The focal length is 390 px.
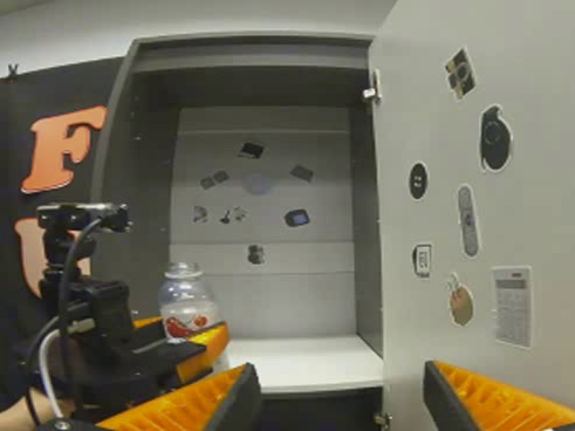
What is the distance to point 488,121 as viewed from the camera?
20.9cm

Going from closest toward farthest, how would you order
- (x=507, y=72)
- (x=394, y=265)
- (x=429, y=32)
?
1. (x=507, y=72)
2. (x=429, y=32)
3. (x=394, y=265)

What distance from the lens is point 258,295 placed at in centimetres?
76.1

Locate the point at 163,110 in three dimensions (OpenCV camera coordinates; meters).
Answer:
(-0.243, -0.227, 0.669)

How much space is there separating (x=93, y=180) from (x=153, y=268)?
267 millimetres

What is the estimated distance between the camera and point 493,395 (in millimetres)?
102

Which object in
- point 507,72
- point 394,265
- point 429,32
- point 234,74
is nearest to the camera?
point 507,72

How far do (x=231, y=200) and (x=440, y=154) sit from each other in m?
0.55

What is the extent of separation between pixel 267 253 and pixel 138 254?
11.01 inches

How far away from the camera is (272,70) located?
56.2 cm

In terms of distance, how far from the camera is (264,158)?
0.79 meters

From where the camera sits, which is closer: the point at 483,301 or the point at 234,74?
the point at 483,301

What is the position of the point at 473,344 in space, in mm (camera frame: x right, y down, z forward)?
(127, 103, 221)

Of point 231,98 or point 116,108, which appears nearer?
point 116,108

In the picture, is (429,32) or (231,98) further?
(231,98)

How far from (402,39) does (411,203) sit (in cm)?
21.2

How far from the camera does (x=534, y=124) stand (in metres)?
0.16

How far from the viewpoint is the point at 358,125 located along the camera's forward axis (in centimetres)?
69.9

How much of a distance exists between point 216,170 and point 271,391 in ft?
1.68

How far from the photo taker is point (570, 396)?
0.12 metres

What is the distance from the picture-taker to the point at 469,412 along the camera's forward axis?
0.09 metres

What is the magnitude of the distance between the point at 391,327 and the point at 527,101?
33.8cm

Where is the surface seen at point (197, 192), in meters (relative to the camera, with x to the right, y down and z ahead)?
(-0.191, -0.055, 0.772)
